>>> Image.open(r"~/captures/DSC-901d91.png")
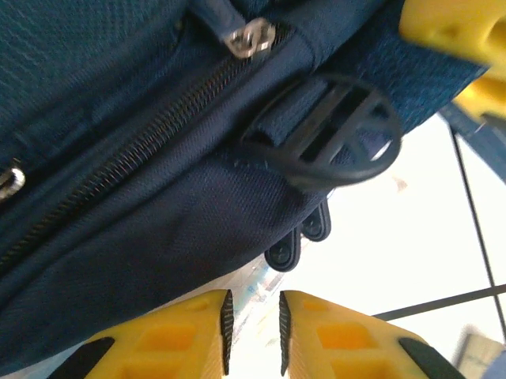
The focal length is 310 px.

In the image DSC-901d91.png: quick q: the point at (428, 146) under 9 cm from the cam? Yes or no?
no

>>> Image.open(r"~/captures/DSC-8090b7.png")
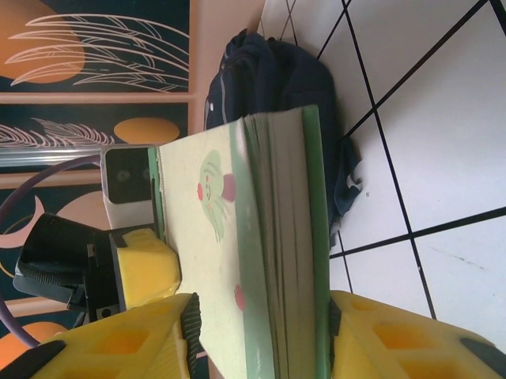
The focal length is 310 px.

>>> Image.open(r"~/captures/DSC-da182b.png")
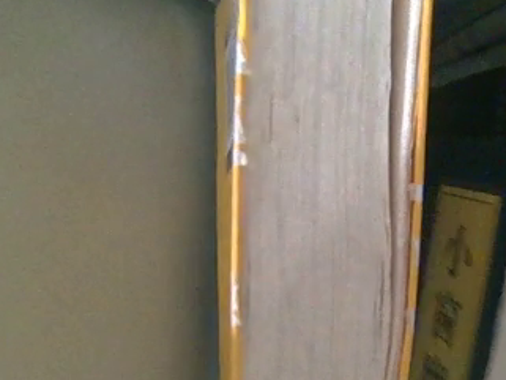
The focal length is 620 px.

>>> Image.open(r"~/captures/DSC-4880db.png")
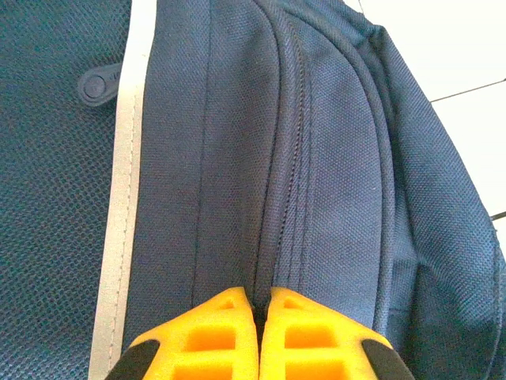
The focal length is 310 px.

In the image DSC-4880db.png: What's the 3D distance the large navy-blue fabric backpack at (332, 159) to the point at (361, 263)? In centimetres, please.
4.0

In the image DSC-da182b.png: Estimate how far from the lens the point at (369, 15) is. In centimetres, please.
5.6

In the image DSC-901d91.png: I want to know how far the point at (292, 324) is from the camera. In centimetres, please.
7.6

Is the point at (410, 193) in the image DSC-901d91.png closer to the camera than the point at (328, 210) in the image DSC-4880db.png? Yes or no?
no

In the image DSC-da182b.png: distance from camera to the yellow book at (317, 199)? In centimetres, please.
5.5

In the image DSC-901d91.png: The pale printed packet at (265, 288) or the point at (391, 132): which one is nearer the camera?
point at (391, 132)

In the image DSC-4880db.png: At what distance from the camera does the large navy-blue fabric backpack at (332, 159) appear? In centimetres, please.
11.6

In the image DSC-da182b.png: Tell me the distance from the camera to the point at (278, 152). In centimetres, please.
5.4

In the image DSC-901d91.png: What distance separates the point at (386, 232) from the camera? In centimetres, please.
14.1

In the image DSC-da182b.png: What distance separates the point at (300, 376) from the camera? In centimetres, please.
5.5

